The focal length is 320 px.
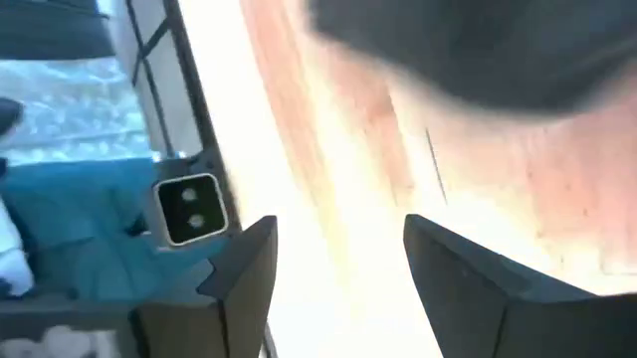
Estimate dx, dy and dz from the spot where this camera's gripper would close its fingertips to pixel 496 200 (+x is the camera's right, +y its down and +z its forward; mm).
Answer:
(62, -10, 22)

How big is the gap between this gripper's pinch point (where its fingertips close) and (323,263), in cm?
9.3

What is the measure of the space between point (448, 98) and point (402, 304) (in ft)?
0.34

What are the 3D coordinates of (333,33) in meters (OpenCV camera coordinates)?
(0.008, -0.076, 0.167)

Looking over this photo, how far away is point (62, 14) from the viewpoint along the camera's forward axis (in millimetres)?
2055

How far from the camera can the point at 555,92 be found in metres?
0.11

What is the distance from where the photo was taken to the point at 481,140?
0.13 m

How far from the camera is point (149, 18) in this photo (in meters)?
1.96

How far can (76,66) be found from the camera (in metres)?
1.94

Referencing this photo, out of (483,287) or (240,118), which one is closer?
(483,287)

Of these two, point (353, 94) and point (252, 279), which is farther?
point (353, 94)

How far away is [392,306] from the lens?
0.17m

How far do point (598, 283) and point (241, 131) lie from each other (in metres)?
0.20

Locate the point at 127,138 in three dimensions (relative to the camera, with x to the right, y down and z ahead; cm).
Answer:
(-120.2, -26.1, 204.1)

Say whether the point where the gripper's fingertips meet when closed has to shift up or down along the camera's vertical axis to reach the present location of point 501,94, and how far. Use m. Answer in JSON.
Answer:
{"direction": "up", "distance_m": 0.051}

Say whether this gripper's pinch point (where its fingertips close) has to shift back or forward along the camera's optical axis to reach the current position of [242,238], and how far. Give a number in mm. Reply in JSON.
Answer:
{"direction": "back", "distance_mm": 24}

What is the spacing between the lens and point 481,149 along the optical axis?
132 mm

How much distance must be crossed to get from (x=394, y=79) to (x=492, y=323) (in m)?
0.12

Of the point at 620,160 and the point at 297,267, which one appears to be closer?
the point at 620,160

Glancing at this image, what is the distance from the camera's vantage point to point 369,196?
0.17m

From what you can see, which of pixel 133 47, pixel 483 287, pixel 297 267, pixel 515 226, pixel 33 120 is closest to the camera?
pixel 483 287

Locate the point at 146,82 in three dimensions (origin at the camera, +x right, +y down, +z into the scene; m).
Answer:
(-1.116, -0.640, 2.105)

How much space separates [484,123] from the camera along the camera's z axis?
0.13 m

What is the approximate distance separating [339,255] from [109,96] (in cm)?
232.9

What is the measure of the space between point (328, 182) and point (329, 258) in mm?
46

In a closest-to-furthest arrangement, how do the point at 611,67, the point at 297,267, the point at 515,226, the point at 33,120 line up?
the point at 611,67, the point at 515,226, the point at 297,267, the point at 33,120

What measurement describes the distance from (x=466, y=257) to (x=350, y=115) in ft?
0.35
